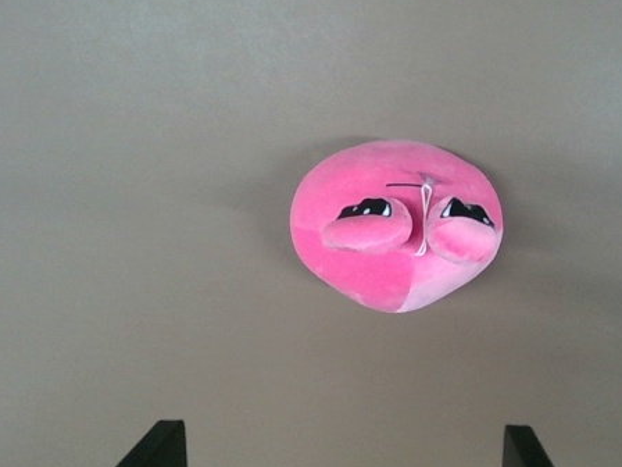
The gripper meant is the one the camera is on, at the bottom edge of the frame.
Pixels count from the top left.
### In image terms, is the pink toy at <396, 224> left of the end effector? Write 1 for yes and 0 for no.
0

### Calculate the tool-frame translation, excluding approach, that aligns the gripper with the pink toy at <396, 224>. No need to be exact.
0.02m right, then 0.06m up.

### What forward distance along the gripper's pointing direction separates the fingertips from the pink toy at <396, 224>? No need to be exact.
0.20m.

